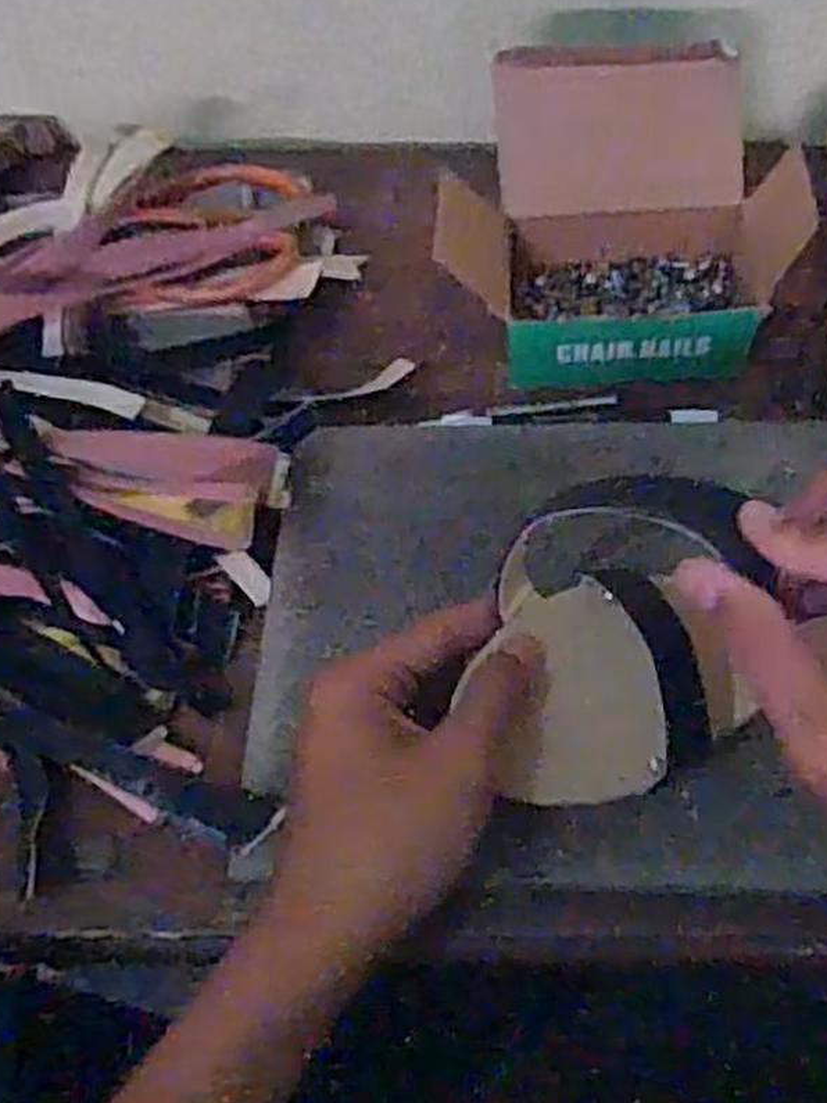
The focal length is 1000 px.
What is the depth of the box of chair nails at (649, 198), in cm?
47.6
